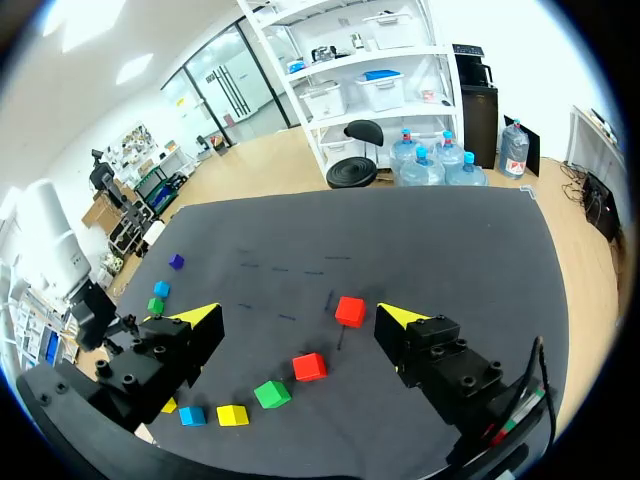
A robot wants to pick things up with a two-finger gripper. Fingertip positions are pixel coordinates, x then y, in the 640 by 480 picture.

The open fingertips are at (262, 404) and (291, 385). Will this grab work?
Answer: Yes

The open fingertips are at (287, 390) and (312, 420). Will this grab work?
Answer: No

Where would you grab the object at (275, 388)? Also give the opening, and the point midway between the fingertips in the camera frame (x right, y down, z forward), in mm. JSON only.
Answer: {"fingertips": [[267, 379], [287, 411]], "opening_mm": 55, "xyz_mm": [-39, 213, 215]}

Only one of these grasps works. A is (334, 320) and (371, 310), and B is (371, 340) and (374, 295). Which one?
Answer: A

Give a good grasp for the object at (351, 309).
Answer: [[334, 311], [372, 318]]

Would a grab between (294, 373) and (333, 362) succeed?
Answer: Yes

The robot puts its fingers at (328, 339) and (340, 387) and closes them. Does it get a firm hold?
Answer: No

